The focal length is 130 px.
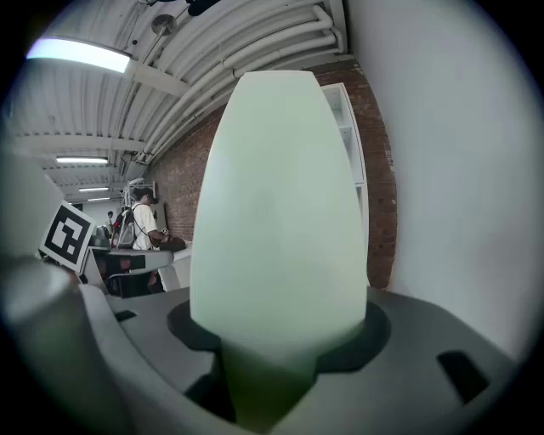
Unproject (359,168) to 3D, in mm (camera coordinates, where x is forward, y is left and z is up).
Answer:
(601, -459, 263)

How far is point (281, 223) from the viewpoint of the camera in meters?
0.054

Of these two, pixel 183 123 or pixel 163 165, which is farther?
pixel 163 165

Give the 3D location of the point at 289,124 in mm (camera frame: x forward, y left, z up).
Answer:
(64, -8, 53)

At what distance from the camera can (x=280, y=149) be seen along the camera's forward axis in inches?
2.39

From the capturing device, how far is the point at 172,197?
2.033m

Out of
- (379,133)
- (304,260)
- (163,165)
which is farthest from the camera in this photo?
(163,165)

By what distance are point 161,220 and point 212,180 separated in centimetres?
304.0

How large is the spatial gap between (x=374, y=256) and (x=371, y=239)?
15.0 centimetres

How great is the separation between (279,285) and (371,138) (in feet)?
3.942

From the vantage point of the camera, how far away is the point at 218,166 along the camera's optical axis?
6.1 cm

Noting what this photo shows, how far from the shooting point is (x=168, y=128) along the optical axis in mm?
1452

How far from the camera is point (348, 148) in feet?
2.388

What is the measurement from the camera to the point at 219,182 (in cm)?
5.9

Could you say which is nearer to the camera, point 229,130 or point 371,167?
point 229,130

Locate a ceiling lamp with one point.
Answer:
[80,53]

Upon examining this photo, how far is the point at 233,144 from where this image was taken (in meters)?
0.062

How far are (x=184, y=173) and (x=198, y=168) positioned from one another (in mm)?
412
